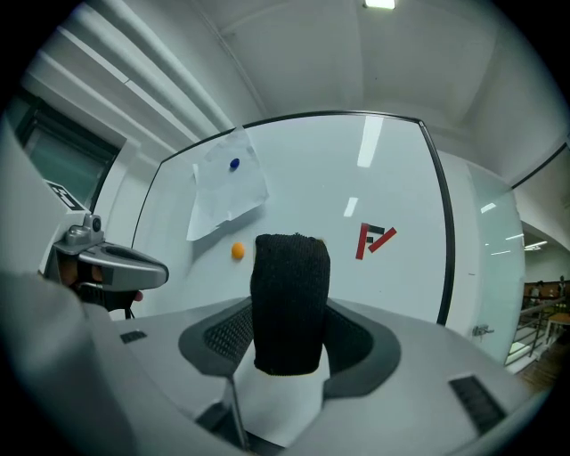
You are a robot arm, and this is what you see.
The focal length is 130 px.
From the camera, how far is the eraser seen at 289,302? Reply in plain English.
The eraser seen at 289,302 has a depth from the camera of 6.5 cm.

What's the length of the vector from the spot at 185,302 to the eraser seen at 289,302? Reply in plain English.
Taking depth into account, the spot at 185,302 and the eraser seen at 289,302 are 36.2 cm apart.

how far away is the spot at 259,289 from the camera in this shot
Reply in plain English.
The spot at 259,289 has a depth from the camera of 7.3 cm.

